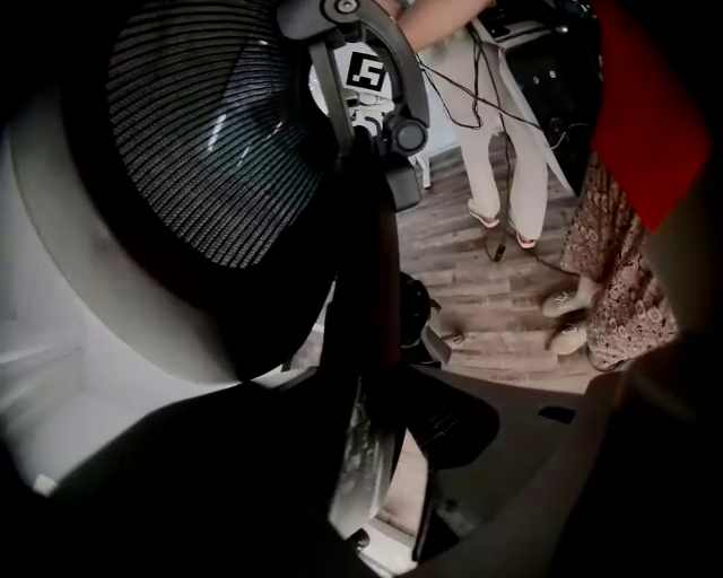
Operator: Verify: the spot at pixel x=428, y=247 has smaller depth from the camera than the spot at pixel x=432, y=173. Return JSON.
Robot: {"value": true}
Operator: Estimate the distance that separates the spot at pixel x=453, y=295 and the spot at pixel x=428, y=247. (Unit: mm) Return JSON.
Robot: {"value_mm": 412}
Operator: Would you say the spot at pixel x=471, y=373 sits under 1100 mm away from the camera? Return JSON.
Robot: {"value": true}
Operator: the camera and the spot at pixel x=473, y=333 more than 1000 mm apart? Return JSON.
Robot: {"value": false}
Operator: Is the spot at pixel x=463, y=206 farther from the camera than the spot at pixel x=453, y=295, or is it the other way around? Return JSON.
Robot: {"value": "spot at pixel x=463, y=206"}
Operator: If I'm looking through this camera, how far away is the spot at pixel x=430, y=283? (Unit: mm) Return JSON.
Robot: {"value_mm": 1042}
